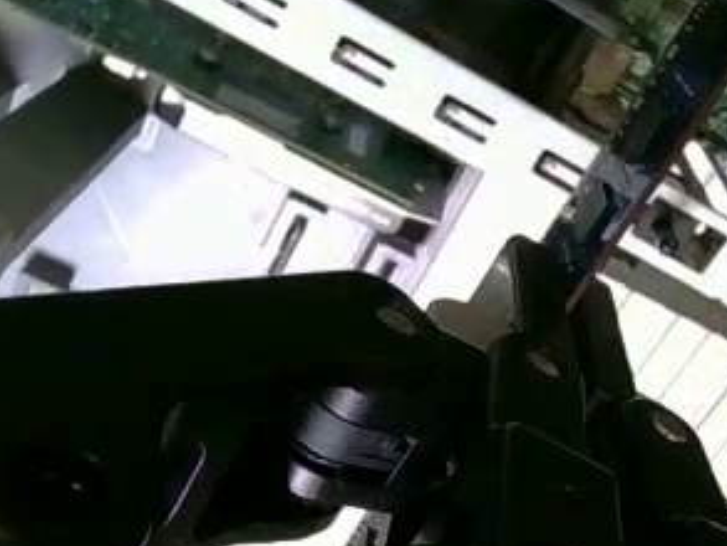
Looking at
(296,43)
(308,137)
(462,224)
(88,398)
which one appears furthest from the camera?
(462,224)

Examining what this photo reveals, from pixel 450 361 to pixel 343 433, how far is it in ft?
0.056

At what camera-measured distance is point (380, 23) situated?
185mm

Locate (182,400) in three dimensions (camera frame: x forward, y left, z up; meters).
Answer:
(0.087, 0.015, -0.011)

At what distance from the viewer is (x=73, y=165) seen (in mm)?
315

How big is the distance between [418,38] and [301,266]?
20.2 cm

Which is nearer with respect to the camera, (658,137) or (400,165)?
(658,137)

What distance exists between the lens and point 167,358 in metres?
0.090

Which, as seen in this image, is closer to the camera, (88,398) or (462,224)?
(88,398)

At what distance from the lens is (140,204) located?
1.278ft

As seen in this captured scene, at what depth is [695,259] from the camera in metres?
0.199

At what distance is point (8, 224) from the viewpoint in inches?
10.37

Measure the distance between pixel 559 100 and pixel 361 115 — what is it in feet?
0.436

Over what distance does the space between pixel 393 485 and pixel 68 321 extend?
0.039 meters

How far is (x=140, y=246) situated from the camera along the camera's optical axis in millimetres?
398

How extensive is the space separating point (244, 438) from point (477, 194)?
292 mm

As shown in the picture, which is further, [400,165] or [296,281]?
[400,165]

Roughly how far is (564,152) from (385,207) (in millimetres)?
115

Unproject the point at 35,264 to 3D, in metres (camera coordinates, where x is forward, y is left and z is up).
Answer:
(0.401, 0.125, 0.003)

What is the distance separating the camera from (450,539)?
0.305ft

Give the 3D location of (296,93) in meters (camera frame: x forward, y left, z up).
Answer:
(0.322, 0.020, 0.057)

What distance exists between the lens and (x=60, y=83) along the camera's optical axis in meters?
0.357

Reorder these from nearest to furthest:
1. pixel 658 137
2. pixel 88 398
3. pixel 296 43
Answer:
pixel 88 398, pixel 658 137, pixel 296 43
